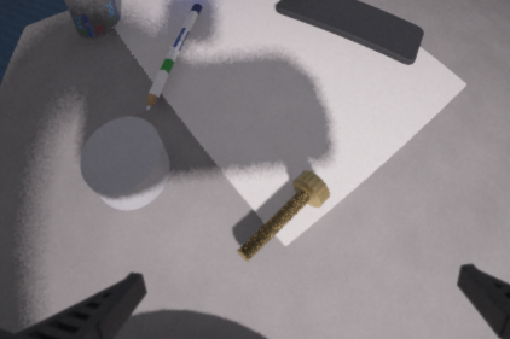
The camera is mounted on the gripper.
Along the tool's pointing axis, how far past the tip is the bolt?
106 millimetres
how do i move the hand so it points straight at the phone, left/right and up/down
right by 58 millimetres and up by 144 millimetres
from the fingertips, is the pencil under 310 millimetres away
yep
